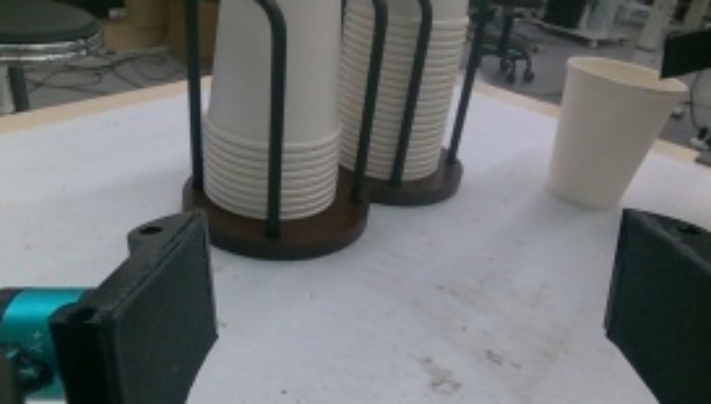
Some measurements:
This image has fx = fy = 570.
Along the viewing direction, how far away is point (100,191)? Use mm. 331 millimeters
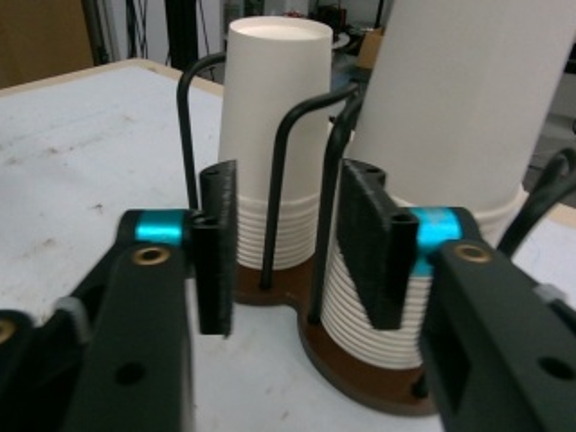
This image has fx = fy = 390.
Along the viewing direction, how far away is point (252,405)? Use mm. 196 millimeters
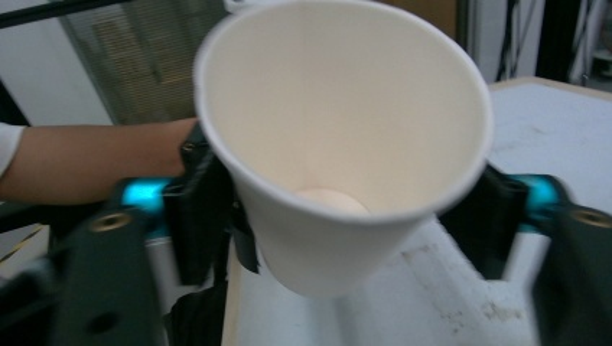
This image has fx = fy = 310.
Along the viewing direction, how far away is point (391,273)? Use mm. 243 millimeters
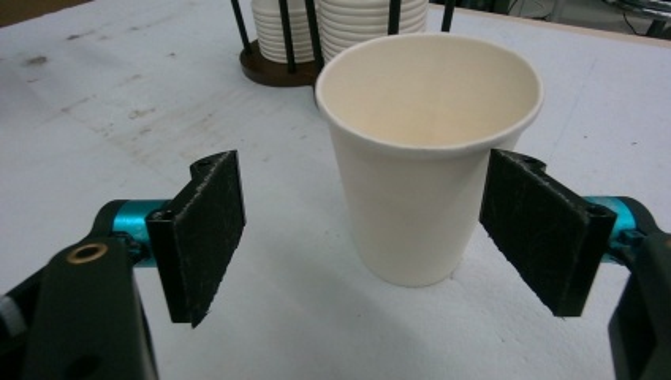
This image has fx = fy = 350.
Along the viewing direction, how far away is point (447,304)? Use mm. 152 millimeters
